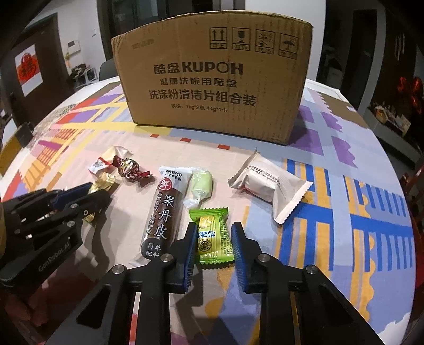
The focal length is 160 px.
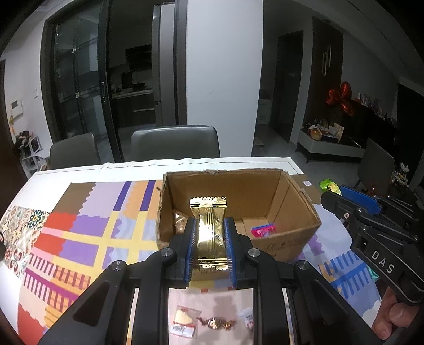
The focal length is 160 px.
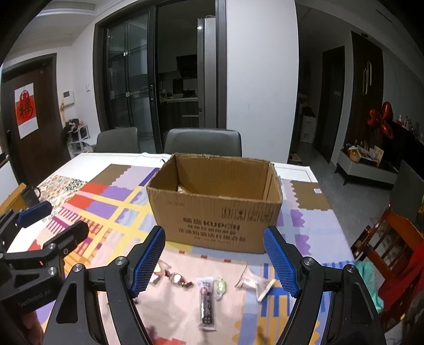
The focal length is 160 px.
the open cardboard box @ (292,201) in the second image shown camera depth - 27.9 cm
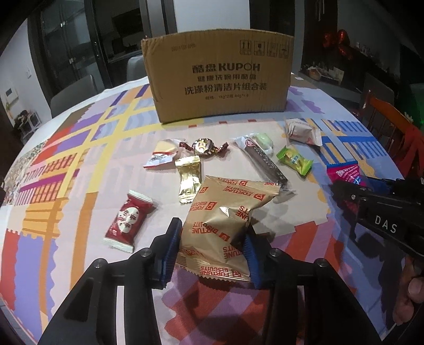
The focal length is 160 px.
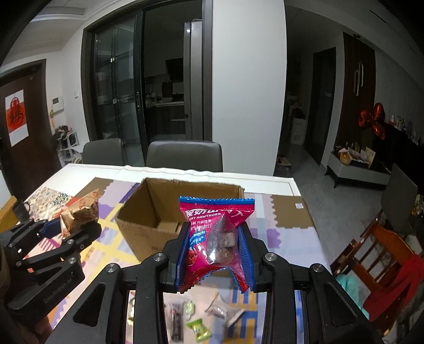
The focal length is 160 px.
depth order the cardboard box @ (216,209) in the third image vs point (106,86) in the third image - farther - point (106,86) in the third image
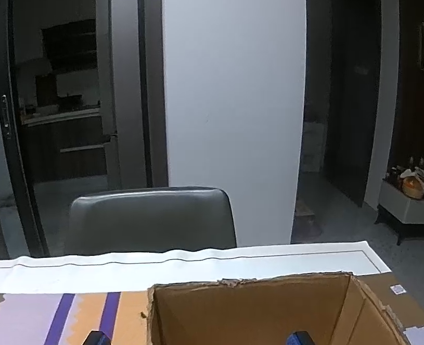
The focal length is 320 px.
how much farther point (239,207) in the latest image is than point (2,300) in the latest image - 100.0 cm
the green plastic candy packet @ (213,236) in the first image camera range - 11.2 cm
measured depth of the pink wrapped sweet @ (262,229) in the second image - 32.9 cm
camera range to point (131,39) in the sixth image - 132.3 cm
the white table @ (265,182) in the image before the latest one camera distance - 63.7 cm
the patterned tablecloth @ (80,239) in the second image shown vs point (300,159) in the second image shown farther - point (300,159) in the second image shown
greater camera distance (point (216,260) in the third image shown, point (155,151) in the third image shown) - point (155,151) in the third image shown
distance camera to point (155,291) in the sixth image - 30.2 cm
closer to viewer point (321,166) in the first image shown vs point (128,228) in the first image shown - point (128,228) in the first image shown
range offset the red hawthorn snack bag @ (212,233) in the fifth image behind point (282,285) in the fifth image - 4.4 cm
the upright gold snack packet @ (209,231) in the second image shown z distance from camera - 11.5 cm
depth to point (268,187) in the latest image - 146.7 cm
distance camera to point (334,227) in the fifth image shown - 127.3 cm
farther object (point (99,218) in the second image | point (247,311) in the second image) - point (99,218) in the second image
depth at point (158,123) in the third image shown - 156.7 cm
